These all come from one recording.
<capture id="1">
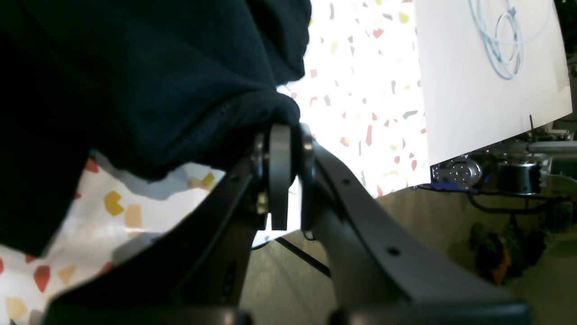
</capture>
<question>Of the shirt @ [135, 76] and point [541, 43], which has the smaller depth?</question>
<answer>shirt @ [135, 76]</answer>
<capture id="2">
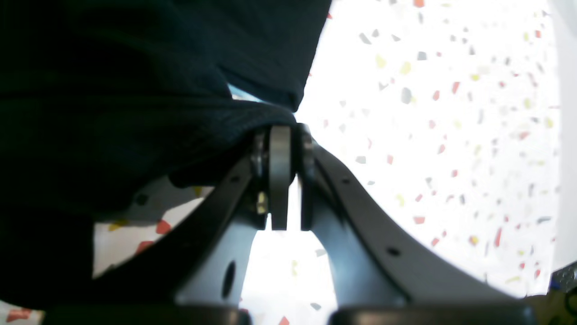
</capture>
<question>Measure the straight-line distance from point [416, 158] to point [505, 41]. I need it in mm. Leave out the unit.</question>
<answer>167</answer>
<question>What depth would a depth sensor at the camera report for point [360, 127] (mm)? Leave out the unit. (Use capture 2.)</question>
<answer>192</answer>
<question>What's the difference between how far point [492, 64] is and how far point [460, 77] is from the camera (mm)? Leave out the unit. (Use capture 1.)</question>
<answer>65</answer>
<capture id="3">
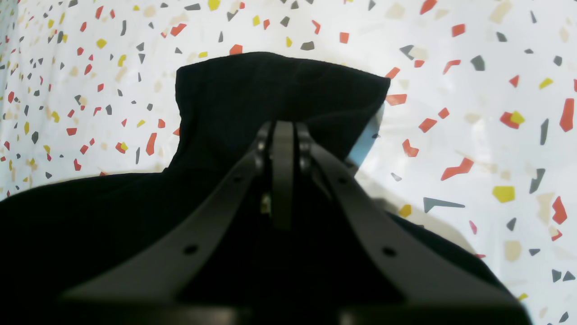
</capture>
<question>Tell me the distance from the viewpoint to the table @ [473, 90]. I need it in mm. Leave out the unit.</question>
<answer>157</answer>
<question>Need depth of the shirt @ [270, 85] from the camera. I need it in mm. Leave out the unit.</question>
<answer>171</answer>
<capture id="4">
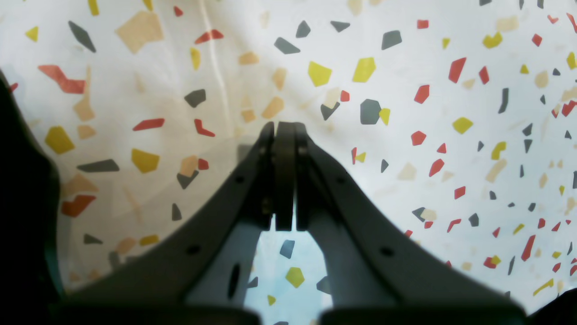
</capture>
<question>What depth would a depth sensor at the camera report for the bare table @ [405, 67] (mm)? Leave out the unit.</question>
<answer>136</answer>
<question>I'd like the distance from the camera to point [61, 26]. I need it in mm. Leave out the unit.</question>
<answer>105</answer>
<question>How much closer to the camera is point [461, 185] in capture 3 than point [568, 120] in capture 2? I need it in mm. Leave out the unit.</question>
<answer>126</answer>
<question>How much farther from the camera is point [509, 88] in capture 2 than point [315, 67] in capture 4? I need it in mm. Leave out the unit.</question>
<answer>120</answer>
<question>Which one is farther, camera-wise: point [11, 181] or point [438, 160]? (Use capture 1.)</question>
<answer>point [438, 160]</answer>
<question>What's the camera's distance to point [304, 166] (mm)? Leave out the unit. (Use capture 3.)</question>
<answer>102</answer>
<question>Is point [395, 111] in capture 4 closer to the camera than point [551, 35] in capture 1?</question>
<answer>Yes.</answer>
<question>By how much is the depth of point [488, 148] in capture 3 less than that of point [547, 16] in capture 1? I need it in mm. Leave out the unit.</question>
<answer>488</answer>
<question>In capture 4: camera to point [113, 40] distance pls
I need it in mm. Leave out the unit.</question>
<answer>110</answer>
